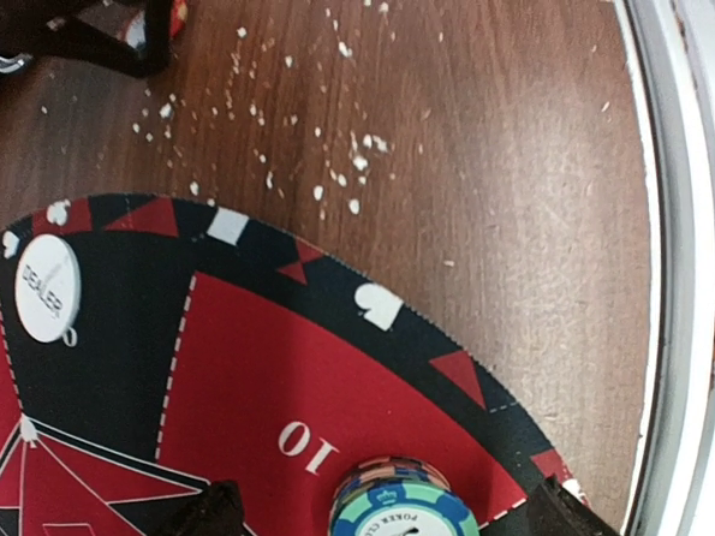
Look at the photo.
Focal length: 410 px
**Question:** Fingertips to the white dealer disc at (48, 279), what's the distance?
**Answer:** About 16.6 cm.

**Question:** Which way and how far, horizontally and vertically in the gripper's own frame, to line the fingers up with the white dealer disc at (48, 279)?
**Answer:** Left 14.9 cm; up 3.8 cm.

